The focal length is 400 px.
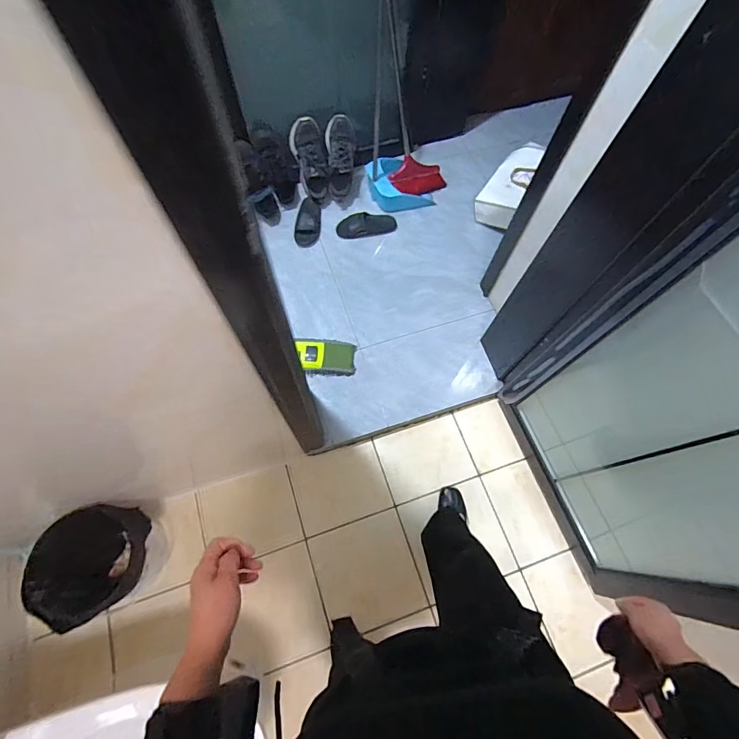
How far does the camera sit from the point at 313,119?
5.040 ft

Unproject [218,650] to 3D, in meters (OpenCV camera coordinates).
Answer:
(-0.149, 0.277, 0.399)

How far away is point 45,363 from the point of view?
97.1 cm

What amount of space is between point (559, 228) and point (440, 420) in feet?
2.421

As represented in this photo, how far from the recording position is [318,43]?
142.5 cm

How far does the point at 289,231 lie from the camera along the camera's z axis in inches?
64.75

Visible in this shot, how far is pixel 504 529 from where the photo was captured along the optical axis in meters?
1.318

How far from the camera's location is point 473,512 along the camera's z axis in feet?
4.369

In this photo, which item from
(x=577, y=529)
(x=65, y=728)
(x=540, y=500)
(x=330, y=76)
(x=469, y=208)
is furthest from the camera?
(x=469, y=208)

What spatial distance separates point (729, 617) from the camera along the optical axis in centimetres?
87.8

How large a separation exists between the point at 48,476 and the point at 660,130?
4.896 ft

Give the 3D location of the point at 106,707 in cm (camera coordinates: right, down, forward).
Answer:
(-57.1, 73.4, 87.8)

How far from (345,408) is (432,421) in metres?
0.318

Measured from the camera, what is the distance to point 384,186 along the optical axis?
5.485 ft

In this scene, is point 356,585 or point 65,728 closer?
point 65,728

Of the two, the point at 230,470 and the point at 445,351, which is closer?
the point at 230,470

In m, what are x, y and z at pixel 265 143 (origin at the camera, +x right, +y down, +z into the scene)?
(-0.390, -0.848, 1.516)

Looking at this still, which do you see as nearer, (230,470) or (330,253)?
(230,470)

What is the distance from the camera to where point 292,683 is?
1.074m

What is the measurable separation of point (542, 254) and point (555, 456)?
0.745m

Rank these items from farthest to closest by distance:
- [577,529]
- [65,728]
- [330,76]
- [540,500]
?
[330,76], [540,500], [577,529], [65,728]

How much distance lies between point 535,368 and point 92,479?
129.7cm

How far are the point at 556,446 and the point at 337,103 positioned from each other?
1.509 meters
